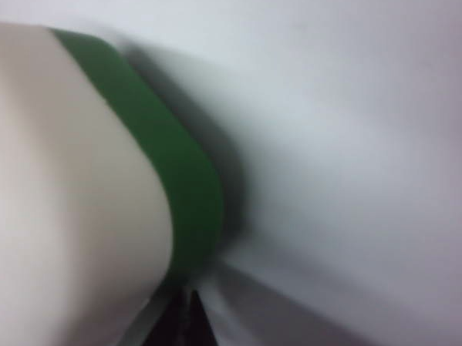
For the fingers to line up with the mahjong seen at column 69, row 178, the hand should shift 2.2 cm to the left.
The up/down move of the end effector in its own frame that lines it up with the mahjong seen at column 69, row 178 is 4.1 cm up.
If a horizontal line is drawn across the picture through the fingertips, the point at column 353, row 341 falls below it.
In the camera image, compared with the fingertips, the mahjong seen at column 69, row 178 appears higher.
